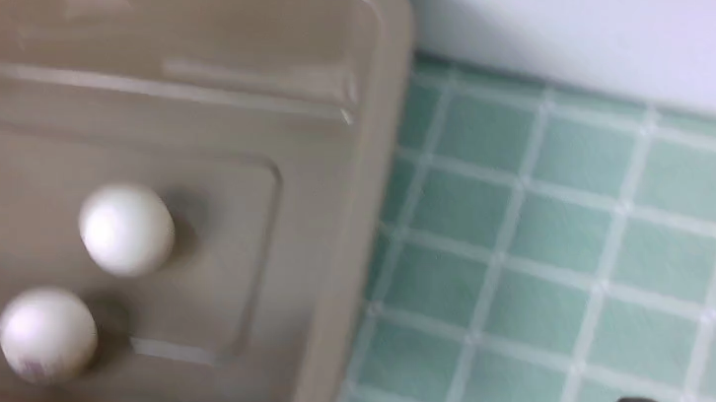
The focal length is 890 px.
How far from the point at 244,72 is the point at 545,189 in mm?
152

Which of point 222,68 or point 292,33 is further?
point 222,68

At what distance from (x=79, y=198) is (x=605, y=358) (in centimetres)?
25.8

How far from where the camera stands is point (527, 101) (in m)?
0.422

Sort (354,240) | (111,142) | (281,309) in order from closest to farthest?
(354,240) < (281,309) < (111,142)

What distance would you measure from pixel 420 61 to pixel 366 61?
5.7 cm

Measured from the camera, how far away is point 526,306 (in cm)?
39.6

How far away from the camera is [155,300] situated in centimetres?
41.8

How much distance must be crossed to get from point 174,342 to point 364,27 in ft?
0.550

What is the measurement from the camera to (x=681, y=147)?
15.94 inches

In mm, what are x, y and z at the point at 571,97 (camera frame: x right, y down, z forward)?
(100, -49, 419)

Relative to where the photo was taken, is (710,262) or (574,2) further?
(710,262)

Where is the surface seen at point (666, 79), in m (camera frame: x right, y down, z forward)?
(0.132, -0.052, 0.383)

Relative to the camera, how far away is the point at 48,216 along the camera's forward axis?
43.8 centimetres

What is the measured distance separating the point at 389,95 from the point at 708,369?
0.182 metres

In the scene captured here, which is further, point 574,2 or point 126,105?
point 126,105

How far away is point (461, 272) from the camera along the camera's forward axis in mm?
405

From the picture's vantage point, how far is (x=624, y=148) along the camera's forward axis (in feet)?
1.340

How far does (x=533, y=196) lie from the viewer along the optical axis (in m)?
0.409

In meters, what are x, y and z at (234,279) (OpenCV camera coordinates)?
(-0.057, 0.036, 0.415)

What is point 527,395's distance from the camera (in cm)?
38.6

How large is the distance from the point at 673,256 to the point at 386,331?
131 mm

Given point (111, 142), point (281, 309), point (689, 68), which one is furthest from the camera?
point (111, 142)
